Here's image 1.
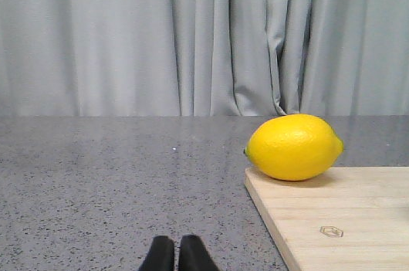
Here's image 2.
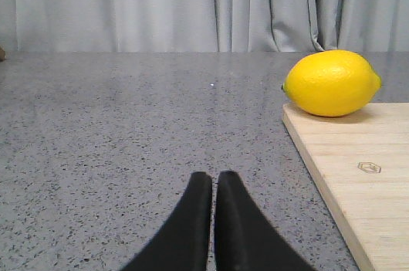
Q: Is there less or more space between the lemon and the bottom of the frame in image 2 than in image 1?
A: More.
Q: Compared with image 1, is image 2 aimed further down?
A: Yes.
